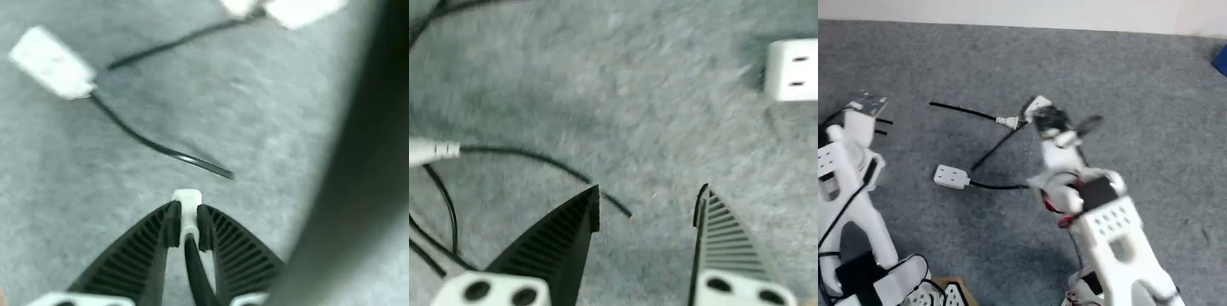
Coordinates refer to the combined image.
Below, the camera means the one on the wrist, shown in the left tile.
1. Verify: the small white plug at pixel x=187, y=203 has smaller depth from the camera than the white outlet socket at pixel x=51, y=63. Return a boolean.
True
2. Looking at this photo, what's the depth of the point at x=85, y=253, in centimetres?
21.3
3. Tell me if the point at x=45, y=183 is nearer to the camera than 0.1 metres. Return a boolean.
False
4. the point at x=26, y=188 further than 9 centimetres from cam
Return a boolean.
True
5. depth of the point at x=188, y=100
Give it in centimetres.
21.7
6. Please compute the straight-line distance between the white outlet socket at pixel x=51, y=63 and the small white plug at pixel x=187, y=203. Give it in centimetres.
16.3
